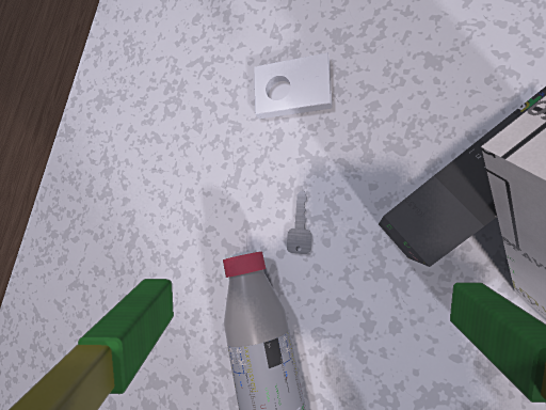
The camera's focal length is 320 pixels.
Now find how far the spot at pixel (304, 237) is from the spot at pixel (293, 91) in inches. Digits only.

4.5

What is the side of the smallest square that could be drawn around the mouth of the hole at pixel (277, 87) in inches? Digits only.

0.8

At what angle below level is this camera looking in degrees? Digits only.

72

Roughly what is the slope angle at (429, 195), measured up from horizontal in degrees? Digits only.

0

